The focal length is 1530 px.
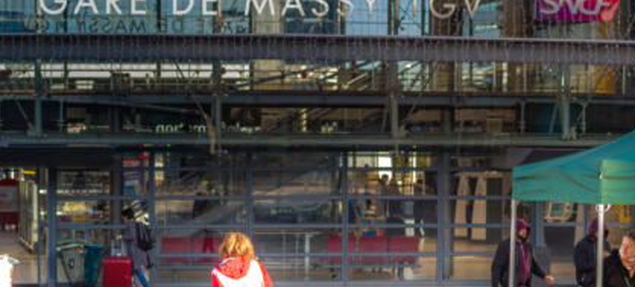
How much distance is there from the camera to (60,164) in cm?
2526

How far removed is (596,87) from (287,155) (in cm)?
560

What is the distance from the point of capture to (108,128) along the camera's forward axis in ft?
84.5

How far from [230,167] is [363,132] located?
7.92 ft

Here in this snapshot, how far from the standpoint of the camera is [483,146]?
88.7ft

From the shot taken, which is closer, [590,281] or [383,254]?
[590,281]

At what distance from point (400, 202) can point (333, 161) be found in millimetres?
1459

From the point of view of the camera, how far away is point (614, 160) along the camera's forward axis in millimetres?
12662

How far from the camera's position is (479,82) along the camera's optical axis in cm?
2660

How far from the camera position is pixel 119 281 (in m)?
25.3

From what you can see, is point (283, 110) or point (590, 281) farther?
point (283, 110)

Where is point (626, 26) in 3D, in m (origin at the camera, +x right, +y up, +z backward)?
(5.45, 2.06, -26.95)

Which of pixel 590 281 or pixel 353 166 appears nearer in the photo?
pixel 590 281

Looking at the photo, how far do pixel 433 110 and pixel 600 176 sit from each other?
14.2 meters

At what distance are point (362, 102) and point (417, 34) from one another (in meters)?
1.51

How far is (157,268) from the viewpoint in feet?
87.1

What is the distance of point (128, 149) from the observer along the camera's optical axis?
26.3 m

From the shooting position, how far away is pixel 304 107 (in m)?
26.0

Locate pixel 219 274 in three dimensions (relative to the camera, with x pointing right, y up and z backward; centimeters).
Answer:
(-81, -108, -1268)

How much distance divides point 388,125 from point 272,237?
2869mm

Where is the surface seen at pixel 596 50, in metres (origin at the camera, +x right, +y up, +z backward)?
(4.83, 1.61, -26.50)
